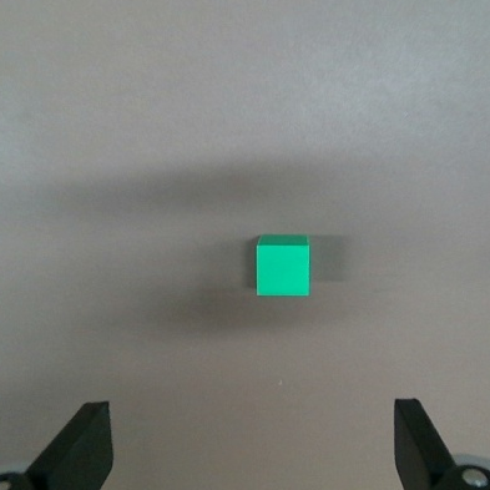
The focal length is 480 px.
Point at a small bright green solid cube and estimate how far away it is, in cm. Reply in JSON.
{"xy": [283, 254], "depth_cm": 32.5}
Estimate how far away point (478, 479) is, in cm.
10.2
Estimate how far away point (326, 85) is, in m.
0.327
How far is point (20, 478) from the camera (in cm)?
10.8
